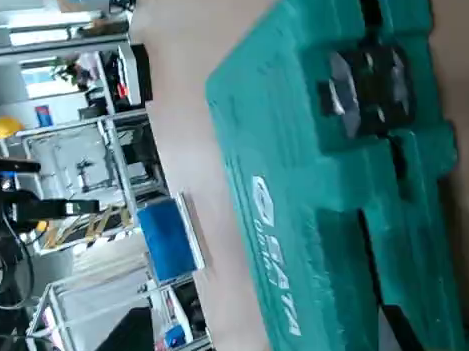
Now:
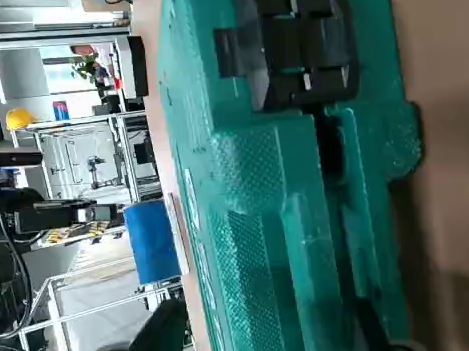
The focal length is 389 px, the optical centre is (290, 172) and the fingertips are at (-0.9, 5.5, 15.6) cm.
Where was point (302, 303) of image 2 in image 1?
[384, 274]
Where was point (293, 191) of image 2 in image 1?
[378, 194]
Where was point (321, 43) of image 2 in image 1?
[389, 87]
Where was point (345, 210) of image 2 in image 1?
[405, 203]
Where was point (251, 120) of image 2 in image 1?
[345, 145]
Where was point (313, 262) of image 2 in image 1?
[394, 243]
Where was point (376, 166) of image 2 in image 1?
[428, 170]
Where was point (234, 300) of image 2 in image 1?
[319, 276]
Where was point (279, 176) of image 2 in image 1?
[369, 184]
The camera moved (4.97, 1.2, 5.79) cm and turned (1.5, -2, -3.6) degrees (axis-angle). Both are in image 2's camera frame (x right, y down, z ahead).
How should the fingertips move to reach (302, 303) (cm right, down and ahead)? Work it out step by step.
Same point in image 1: (384, 274)
Lens distortion: small
Corrected for the turn = (384, 274) rotated by (-1.5, 2, 3.6) degrees = (392, 292)
Parallax in x = 392 - 302 = 90 px
Pixels from centre = 392 - 290 = 102 px
Depth = (focal length * move right - pixels from centre * move ahead) / parallax = (389 * 4.97 - 102 * 5.79) / 90 = (1933.33 - 590.58) / 90 = 1342.75 / 90 = 14.9 cm
Right of the camera = (x - centre x) * depth / focal length = (302 - 290) * 14.9 / 389 = 0.5 cm
Down from the camera = (y - centre y) * depth / focal length = (303 - 172) * 14.9 / 389 = 5.0 cm
Offset = (right, down, depth) - fingertips = (0.5, 5.0, 14.9) - (-0.9, 5.5, 15.6) = (1.4, -0.5, -0.7) cm
Is that point where the fingertips would close? yes
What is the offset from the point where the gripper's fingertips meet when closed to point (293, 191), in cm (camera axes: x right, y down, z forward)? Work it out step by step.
Same point in image 1: (378, 194)
Lens distortion: small
Corrected for the turn = (378, 194) rotated by (-1.5, 2, 3.6) degrees = (391, 210)
Parallax in x = 391 - 293 = 98 px
Pixels from centre = 391 - 290 = 101 px
Depth = (focal length * move right - pixels from centre * move ahead) / parallax = (389 * 4.97 - 101 * 5.79) / 98 = (1933.33 - 584.79) / 98 = 1348.54 / 98 = 13.8 cm
Right of the camera = (x - centre x) * depth / focal length = (293 - 290) * 13.8 / 389 = 0.1 cm
Down from the camera = (y - centre y) * depth / focal length = (191 - 172) * 13.8 / 389 = 0.7 cm
Offset = (right, down, depth) - fingertips = (0.1, 0.7, 13.8) - (-0.9, 5.5, 15.6) = (1.0, -4.8, -1.8) cm
Is that point where the fingertips would close? no
